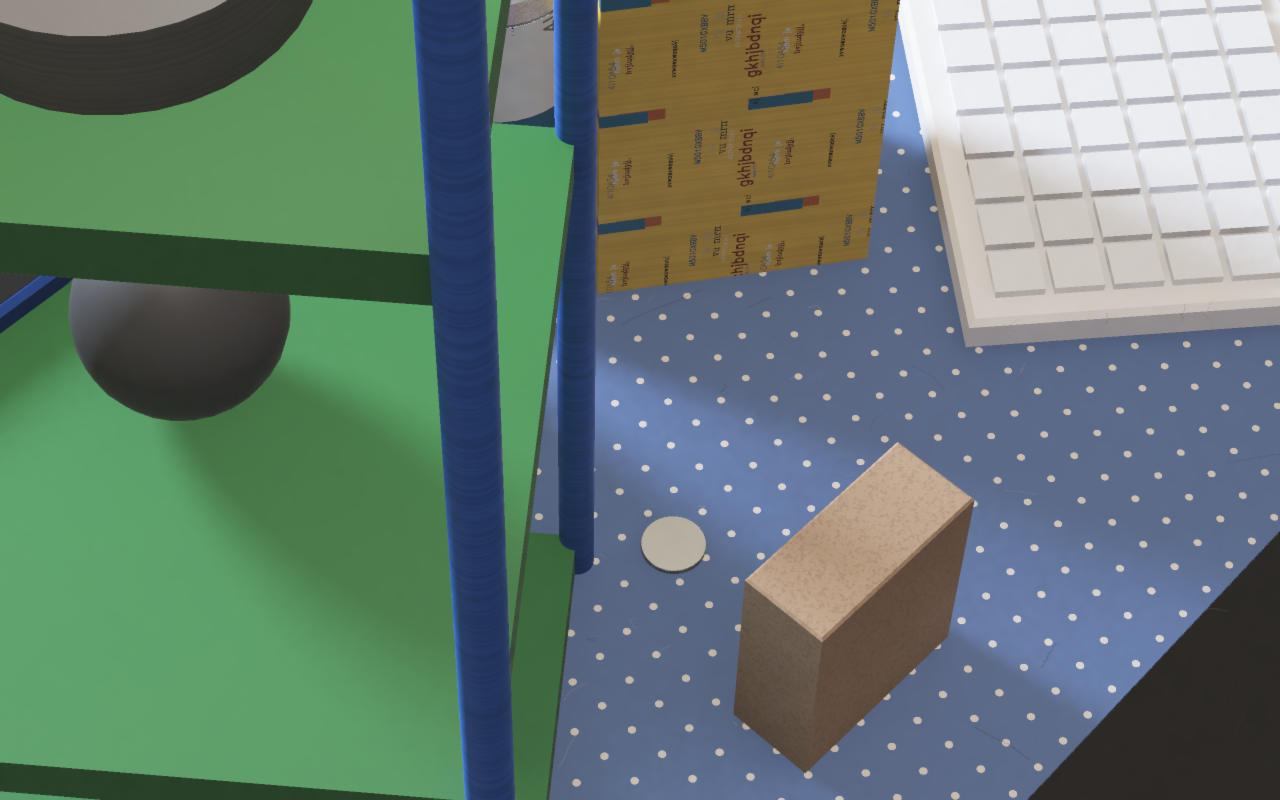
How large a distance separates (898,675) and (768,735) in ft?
0.140

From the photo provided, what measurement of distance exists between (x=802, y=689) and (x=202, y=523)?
216 millimetres

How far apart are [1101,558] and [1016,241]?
11.1cm

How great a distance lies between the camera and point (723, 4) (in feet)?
2.761

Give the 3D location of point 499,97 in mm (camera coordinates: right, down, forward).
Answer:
(-41, -88, 857)

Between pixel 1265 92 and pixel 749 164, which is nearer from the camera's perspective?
pixel 749 164

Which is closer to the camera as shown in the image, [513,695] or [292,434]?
[292,434]

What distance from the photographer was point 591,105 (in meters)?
0.711

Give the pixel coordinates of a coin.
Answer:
(673,545)

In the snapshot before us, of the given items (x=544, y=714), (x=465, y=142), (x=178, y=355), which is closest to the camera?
(x=465, y=142)

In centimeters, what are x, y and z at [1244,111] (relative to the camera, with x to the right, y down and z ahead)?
(19.9, -9.5, 97.1)

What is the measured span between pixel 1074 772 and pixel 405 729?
1.078m

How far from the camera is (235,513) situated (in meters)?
0.656

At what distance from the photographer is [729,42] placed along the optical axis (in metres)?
0.855

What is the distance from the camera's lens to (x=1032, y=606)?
2.876ft

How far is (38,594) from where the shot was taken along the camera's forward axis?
0.643m

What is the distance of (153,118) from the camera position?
48.2cm

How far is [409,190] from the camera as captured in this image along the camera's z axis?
1.556ft
